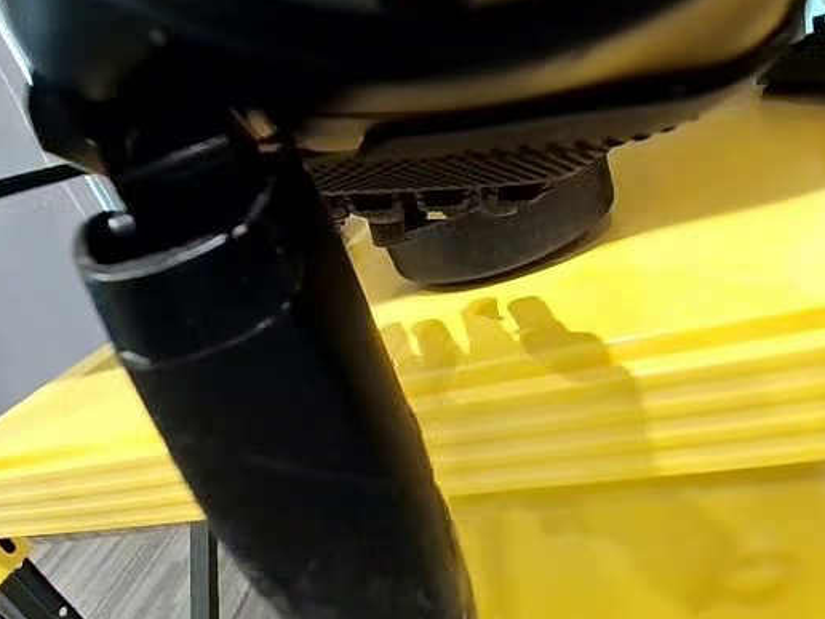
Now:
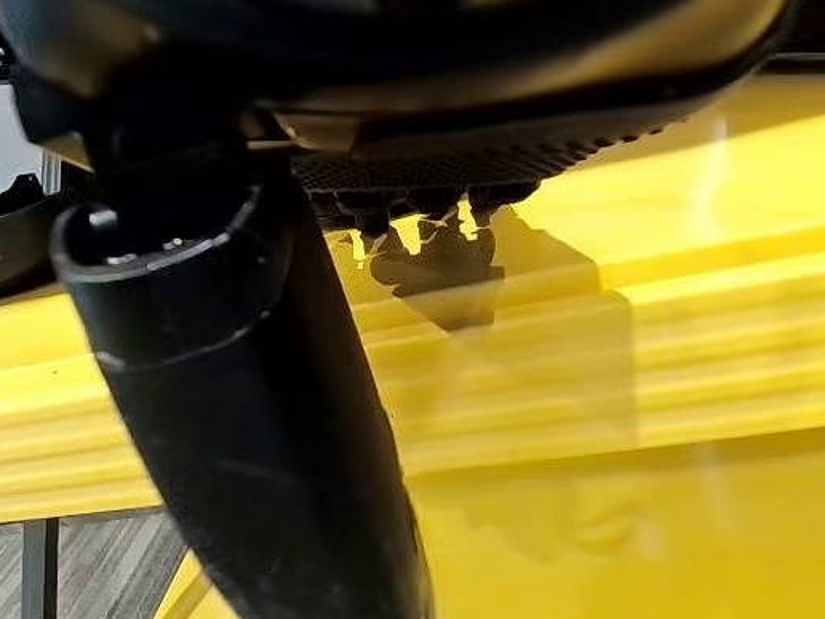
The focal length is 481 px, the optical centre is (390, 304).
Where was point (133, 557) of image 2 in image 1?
hidden
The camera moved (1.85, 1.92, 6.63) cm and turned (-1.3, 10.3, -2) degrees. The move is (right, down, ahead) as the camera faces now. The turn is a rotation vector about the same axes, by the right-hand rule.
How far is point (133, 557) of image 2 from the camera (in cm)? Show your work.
In image 1: hidden, so can't triangulate
Depth ~ 92.8 cm
